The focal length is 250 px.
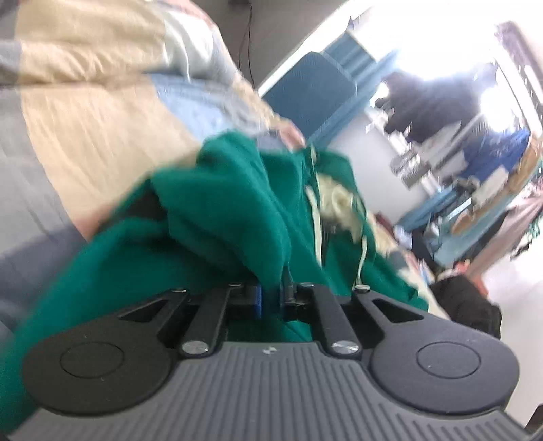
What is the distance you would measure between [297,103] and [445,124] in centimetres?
88.1

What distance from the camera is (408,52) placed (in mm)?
1634

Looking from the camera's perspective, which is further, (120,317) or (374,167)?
(374,167)

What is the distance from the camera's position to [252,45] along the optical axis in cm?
119.7

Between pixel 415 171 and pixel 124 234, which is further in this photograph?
pixel 415 171

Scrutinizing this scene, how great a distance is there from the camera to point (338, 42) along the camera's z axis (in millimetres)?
1763

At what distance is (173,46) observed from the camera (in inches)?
13.79

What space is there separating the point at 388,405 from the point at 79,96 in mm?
363

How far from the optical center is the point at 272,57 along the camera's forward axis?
1216mm

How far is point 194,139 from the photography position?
37.6 cm

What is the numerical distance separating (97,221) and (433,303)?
0.753 metres

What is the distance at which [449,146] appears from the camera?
1439mm

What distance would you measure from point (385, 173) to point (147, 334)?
252.7cm

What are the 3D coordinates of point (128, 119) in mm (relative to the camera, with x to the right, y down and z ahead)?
(-188, -125, 282)

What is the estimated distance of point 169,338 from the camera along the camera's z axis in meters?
0.069

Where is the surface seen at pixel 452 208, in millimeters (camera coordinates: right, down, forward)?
(1351, -43, 1551)

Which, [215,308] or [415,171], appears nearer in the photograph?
[215,308]
